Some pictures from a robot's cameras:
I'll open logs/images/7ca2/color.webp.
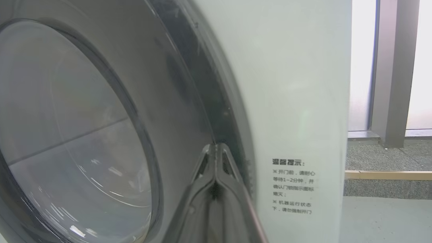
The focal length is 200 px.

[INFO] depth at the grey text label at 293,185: 145 mm.
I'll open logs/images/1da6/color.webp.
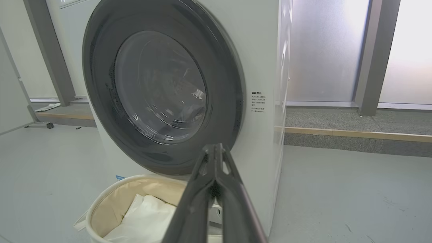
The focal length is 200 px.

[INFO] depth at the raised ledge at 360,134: 996 mm.
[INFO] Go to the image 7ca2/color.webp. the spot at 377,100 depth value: 917 mm.
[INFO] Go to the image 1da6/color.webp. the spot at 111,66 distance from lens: 567 mm.
